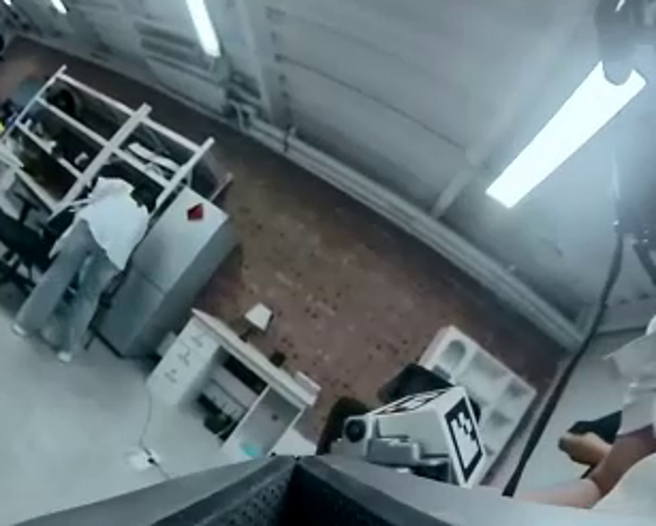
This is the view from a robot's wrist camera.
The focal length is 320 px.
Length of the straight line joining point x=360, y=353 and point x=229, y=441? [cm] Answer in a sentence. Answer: Going straight from point x=360, y=353 to point x=229, y=441 covers 137.7 centimeters.
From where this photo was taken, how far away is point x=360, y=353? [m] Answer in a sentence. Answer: The distance from the camera to point x=360, y=353 is 2.886 meters.
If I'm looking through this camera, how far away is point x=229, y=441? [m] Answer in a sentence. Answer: From the viewpoint of this photo, point x=229, y=441 is 2.157 meters away.
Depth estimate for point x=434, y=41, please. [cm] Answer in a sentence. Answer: From the viewpoint of this photo, point x=434, y=41 is 189.9 centimeters away.
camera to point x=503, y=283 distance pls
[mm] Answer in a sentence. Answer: The distance between the lens and point x=503, y=283 is 2750 millimeters.
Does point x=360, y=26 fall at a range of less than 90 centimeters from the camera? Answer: no
